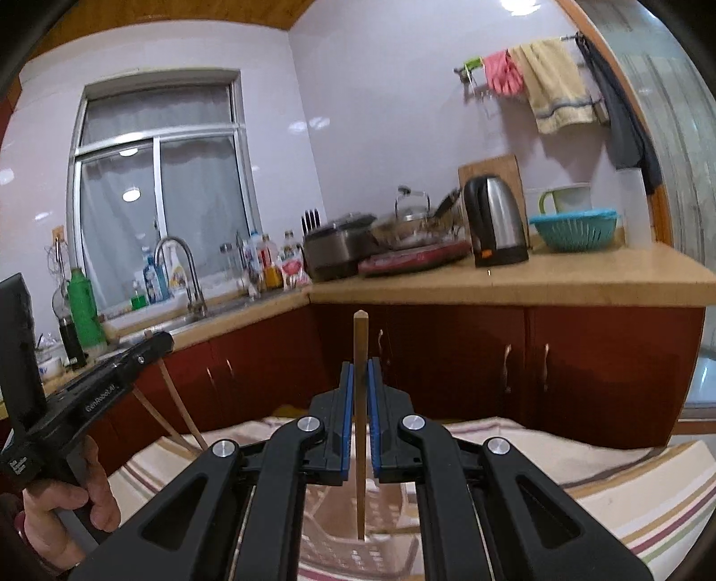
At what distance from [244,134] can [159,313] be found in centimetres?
114.1

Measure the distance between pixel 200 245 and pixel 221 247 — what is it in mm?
162

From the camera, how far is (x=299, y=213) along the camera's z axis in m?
1.572

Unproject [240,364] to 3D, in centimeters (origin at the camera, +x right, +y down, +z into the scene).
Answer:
(-37.5, 19.6, 79.4)

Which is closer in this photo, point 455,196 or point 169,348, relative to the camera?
point 169,348

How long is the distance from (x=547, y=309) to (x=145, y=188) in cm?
179.5

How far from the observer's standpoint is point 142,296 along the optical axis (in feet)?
3.316

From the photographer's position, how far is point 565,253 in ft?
1.894

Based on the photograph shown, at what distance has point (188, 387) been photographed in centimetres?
67.5

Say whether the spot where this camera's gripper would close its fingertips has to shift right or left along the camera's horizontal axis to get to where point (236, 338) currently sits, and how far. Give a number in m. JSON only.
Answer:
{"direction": "left", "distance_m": 0.386}

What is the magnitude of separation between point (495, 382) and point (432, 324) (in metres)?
0.191

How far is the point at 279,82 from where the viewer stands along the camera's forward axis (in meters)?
1.408

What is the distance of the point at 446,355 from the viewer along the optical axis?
1.921 feet

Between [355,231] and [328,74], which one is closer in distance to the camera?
[355,231]

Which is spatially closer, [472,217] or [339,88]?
[472,217]

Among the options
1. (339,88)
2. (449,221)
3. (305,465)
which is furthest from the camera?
(339,88)

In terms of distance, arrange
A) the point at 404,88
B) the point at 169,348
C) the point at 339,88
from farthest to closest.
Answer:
the point at 339,88 > the point at 404,88 > the point at 169,348

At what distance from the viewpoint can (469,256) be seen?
2.891 feet

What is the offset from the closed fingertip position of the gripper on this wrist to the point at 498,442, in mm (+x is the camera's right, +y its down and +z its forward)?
(40, 6, -62)

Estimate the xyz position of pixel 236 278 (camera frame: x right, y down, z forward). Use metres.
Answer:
(-0.648, -0.125, 1.343)

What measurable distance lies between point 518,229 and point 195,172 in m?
1.658

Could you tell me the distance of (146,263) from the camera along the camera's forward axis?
3.391 feet

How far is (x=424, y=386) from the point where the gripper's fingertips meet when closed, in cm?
59.2

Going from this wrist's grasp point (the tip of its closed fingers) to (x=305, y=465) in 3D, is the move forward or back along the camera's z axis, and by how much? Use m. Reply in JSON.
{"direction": "back", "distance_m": 0.062}

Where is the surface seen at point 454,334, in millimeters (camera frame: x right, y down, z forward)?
(201, 68, 555)

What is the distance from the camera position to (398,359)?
0.716m

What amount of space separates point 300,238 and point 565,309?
3.933ft
